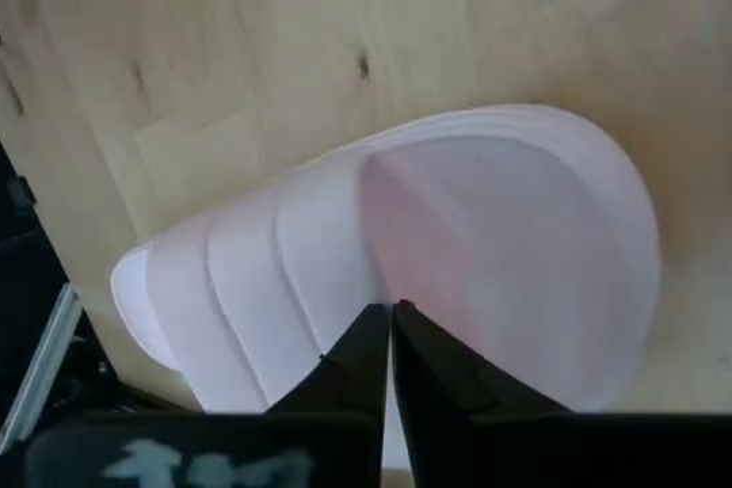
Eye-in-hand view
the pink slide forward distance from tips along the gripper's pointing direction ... 1.8 cm
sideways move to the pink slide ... 2.4 cm to the right
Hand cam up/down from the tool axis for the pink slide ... up
